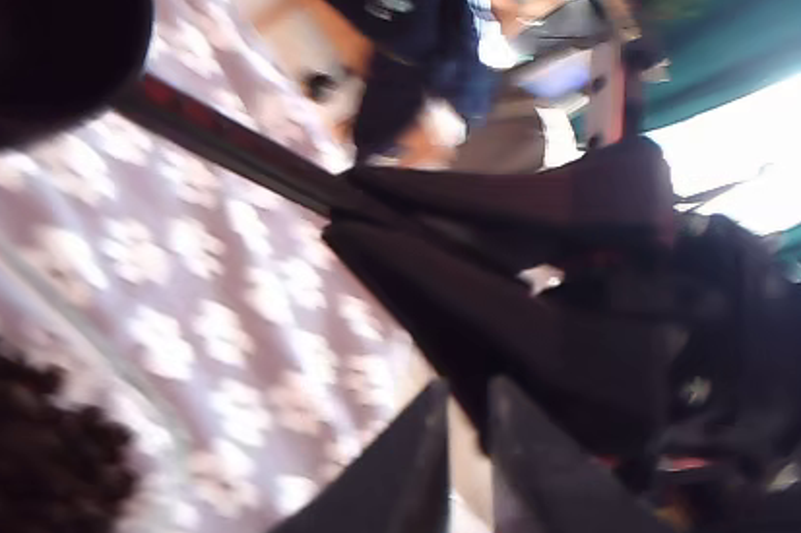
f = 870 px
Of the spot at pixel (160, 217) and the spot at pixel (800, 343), the spot at pixel (800, 343) is higher.
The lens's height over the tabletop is 26.9 cm.
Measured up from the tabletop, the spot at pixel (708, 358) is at 22.5 cm.
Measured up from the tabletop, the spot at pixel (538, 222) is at 20.8 cm.
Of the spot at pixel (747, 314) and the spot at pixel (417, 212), the spot at pixel (747, 314) is higher.
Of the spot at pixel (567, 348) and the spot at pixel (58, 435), the spot at pixel (567, 348) is higher.
